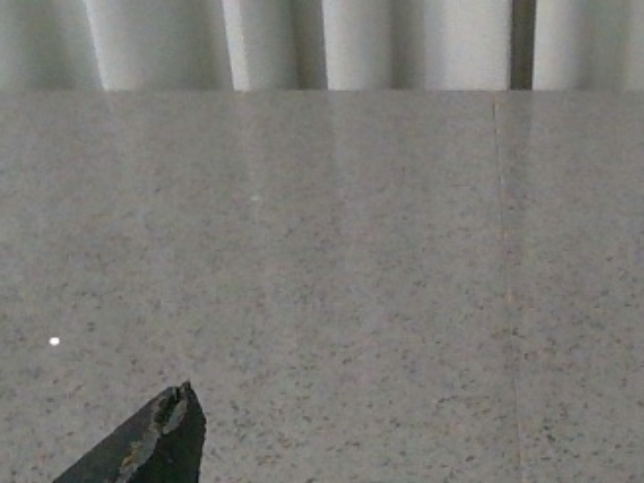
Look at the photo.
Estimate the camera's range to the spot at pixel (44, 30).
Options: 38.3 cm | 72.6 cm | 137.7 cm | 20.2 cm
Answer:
72.6 cm
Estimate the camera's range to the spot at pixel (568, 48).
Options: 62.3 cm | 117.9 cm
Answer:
62.3 cm
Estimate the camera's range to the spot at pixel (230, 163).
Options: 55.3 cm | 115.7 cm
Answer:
55.3 cm
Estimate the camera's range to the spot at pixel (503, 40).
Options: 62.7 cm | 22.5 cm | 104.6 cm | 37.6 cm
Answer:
62.7 cm
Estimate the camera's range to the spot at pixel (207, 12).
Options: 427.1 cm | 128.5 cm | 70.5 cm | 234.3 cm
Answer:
70.5 cm
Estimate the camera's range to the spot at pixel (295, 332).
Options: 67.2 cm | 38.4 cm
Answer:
38.4 cm
